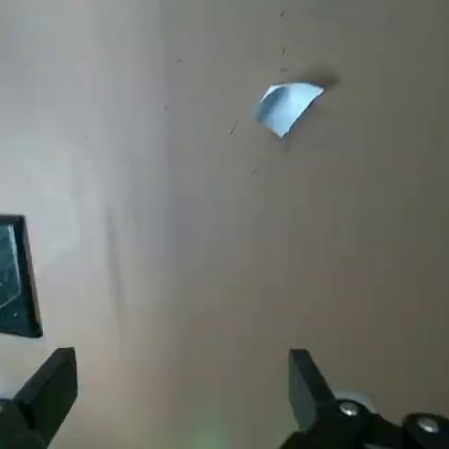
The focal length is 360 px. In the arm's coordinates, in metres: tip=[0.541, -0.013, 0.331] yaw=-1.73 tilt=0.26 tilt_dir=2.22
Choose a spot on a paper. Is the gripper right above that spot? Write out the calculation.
Paper: at (283, 102)
Where the gripper would land: (244, 194)
Error right in the picture ~ 0.042 m
Error up in the picture ~ 0.110 m
Picture right, in the arm's axes = (cos(yaw), sin(yaw)) = (cos(-1.73), sin(-1.73)) = (-0.159, -0.987)
Picture up, in the arm's axes = (-sin(yaw), cos(yaw)) = (0.987, -0.159)
Move = error right * picture right + error up * picture up = 0.042 * (-0.159, -0.987) + 0.110 * (0.987, -0.159) = (0.102, -0.059) m
Target = tip + move = (0.541, -0.013) + (0.102, -0.059) = (0.643, -0.072) m
Distance to move = sqrt(0.102**2 + (-0.059)**2) = 0.118 m
Lined up (within 0.02 m)? 0.118 >= 0.02, so no
